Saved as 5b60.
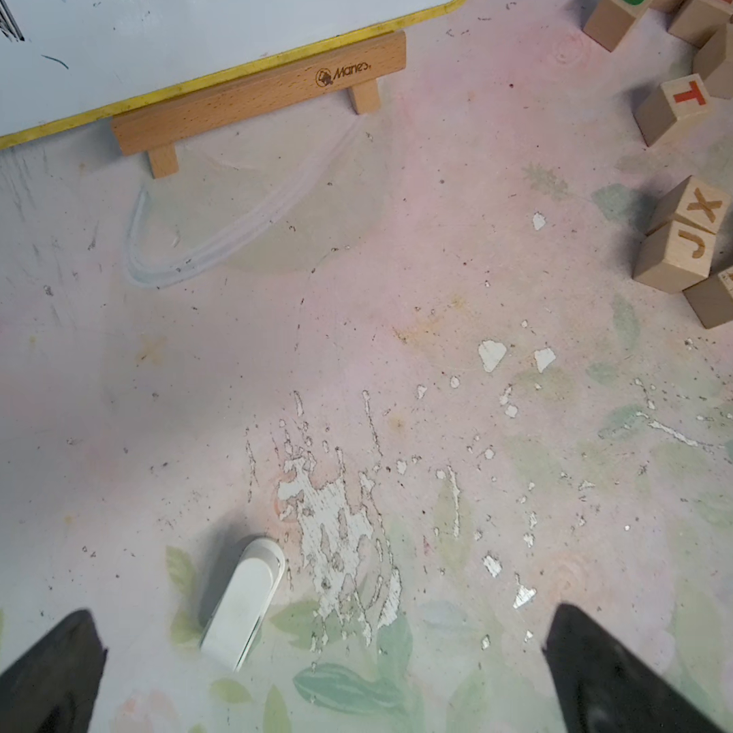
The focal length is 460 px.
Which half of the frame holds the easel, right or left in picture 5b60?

left

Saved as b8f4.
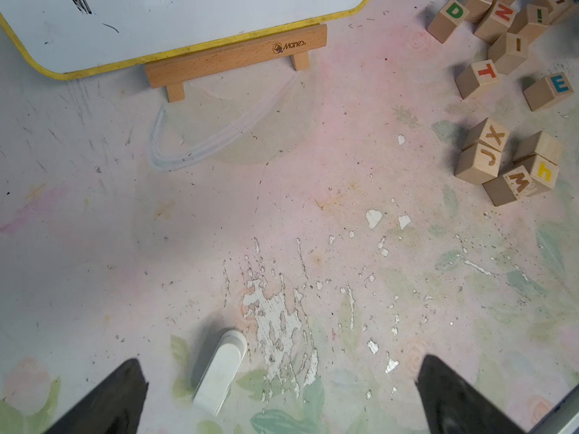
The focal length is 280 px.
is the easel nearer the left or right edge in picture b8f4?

left

